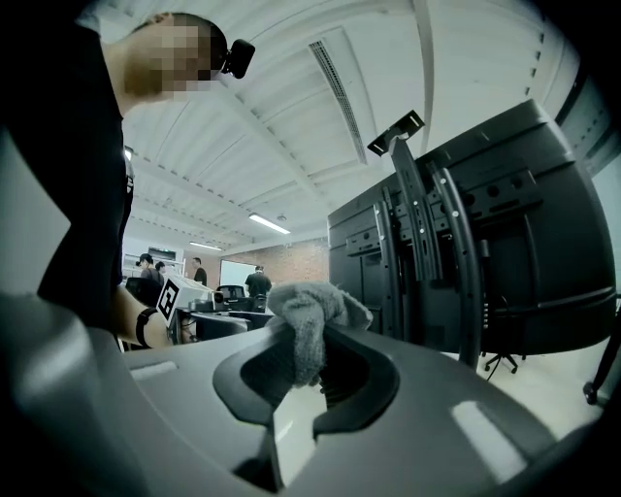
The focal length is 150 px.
Estimate the distance from the camera to the cloth located at column 309, row 312. (Unit: cm) Roughly is fine. Digits only. 9
Checking: how far is point column 373, row 246 from the cloth located at column 309, row 312 (cm)? Roughly is fine. Digits only. 49
Camera distance of point column 375, row 116 (cm)? Roughly is fine. Digits only. 103
how far is point column 308, row 317 from point column 375, row 116 in real life
(Unit: cm) Roughly is fine. Digits only. 167
How much more remote from the camera is point column 373, row 246 than point column 425, row 341 (cm)? Roughly is fine. Digits only. 19
